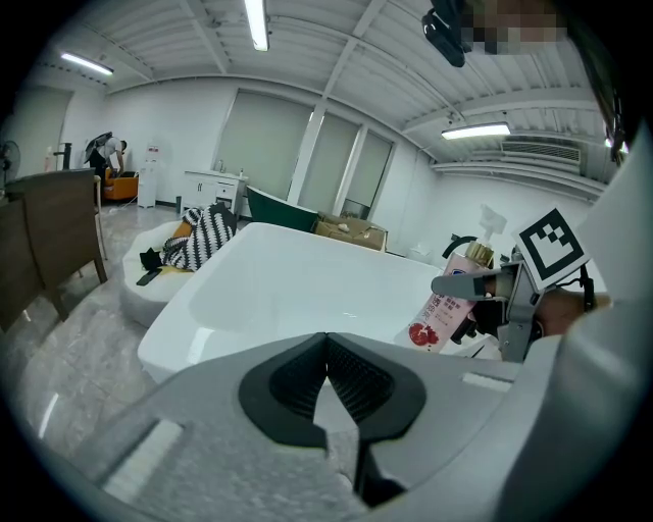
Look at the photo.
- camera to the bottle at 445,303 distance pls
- 18.4cm
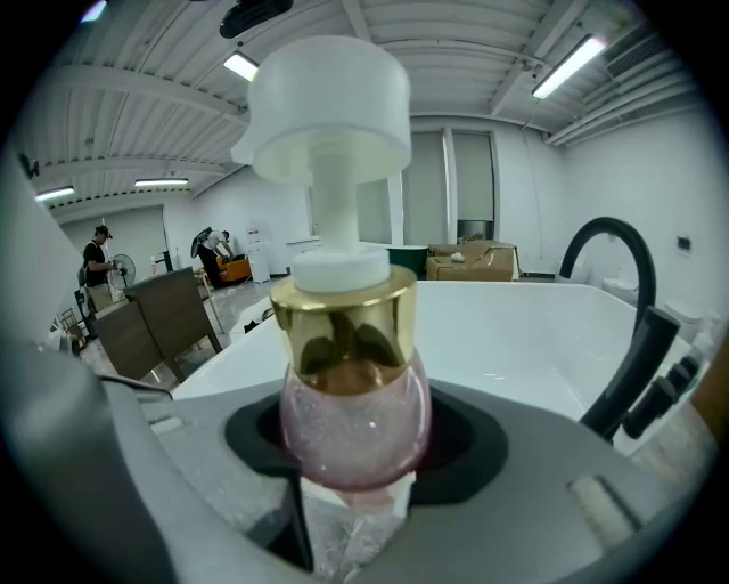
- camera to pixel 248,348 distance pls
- 38.1cm
